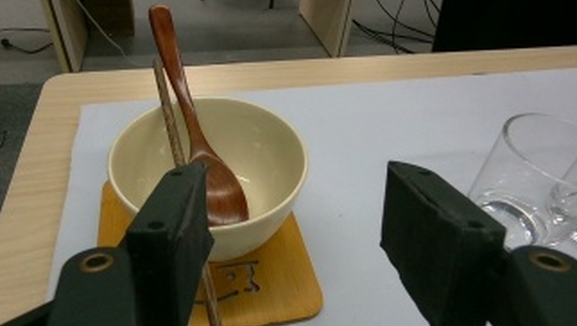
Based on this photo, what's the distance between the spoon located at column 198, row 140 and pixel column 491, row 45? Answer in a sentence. From the spoon located at column 198, row 140 to pixel column 491, row 45 it is 1596 mm.
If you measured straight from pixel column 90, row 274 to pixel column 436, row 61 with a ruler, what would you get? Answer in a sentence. The straight-line distance between pixel column 90, row 274 and pixel column 436, row 61 is 572 mm.
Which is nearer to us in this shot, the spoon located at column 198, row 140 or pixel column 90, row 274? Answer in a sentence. Of the spoon located at column 198, row 140 and pixel column 90, row 274, nearest the camera position is pixel column 90, row 274.
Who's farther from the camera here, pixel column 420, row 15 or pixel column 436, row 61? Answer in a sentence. Ranking pixel column 420, row 15 and pixel column 436, row 61 by depth, the farther comes out as pixel column 420, row 15.
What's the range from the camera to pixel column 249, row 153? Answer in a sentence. The camera's distance to pixel column 249, row 153 comes out to 294 mm.
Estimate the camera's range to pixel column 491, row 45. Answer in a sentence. The picture puts pixel column 491, row 45 at a depth of 1545 mm.
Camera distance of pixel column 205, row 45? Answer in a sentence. The estimated depth of pixel column 205, row 45 from the camera is 1870 mm.
